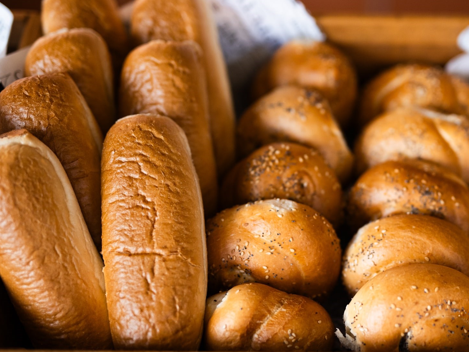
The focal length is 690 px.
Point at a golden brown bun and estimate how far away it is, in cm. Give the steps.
Pixel: (153, 235)
Edge pixels: (143, 114), (161, 348)
Apparent size = √((161 − 143)² + (348 − 114)²) = 235 px
Real size ≈ 13.5 cm
Depth = focal length × real size ÷ apparent size = 690 × 13.5 ÷ 235 = 39.6 cm
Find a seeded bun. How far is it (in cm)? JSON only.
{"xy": [417, 313], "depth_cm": 40.3}
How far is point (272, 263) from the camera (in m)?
0.431
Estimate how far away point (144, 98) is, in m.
0.462
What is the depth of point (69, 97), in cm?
42.3
